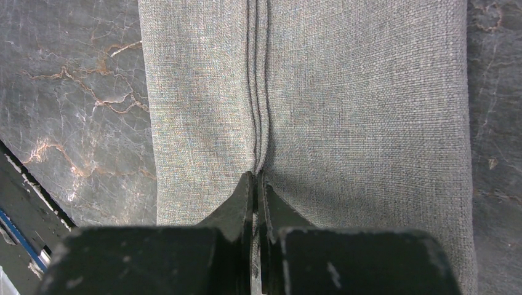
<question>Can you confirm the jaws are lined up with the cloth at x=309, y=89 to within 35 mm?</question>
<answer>no</answer>
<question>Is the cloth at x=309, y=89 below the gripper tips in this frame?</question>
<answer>no</answer>
